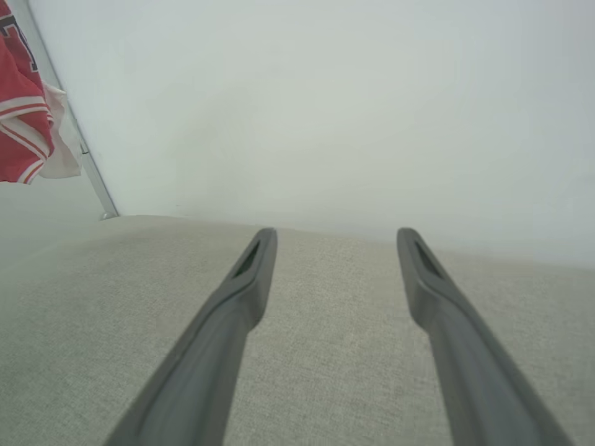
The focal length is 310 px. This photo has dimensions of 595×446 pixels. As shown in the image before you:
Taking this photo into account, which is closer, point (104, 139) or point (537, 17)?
point (537, 17)

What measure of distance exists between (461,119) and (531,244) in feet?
0.856

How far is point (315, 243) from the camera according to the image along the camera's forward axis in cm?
46.5

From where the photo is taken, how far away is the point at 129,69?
2.367ft

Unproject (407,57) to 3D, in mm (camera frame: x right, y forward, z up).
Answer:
(174, 456, 263)

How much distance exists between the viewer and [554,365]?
225 millimetres

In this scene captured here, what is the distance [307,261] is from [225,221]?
1.452 feet

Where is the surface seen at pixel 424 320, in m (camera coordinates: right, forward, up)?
(0.035, 0.079, -0.027)

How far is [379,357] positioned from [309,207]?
43.6 cm

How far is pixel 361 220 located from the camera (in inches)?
24.55

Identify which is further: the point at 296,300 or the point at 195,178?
the point at 195,178

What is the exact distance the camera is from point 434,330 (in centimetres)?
7.3

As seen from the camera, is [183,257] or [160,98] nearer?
[183,257]

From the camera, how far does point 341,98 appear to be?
531 millimetres

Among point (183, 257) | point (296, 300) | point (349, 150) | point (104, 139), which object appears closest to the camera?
point (296, 300)

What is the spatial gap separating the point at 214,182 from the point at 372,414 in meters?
0.648

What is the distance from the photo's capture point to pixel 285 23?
0.518m

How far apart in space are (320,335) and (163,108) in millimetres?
662

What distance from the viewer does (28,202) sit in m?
0.819

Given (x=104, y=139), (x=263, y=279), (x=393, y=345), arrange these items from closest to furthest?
(x=263, y=279), (x=393, y=345), (x=104, y=139)

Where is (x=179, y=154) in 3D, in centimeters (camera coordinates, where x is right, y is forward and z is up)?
(-28.8, 77.3, 16.9)

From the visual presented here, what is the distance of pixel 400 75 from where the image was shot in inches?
18.56

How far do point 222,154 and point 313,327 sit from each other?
1.698 feet
